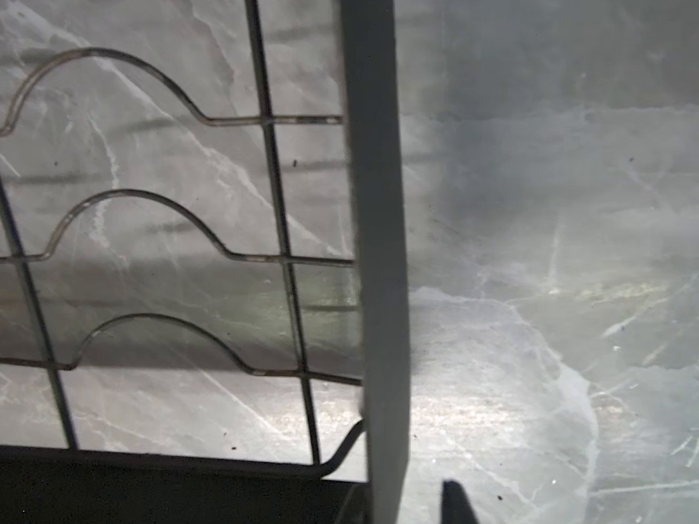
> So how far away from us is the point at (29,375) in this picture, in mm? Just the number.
196
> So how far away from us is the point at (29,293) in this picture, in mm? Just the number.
183
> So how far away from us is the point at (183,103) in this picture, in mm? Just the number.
144
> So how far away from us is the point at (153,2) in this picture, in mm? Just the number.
137
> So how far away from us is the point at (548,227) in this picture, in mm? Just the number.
125
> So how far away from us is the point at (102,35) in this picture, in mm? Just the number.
145
